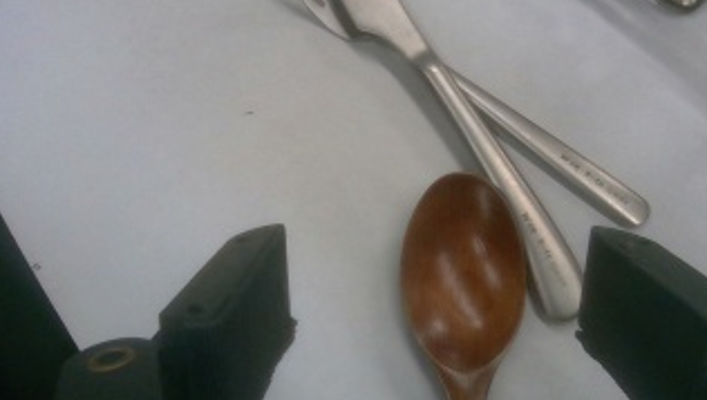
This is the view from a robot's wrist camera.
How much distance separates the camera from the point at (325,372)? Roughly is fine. It's about 16 cm away.
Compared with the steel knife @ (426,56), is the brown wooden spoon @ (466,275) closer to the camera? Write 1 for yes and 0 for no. 1
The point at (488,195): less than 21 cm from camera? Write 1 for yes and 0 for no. 1
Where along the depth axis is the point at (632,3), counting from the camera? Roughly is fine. Around 21 cm.
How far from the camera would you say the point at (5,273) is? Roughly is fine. I'd say 19 cm.
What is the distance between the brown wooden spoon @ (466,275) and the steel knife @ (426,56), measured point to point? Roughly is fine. approx 9 cm
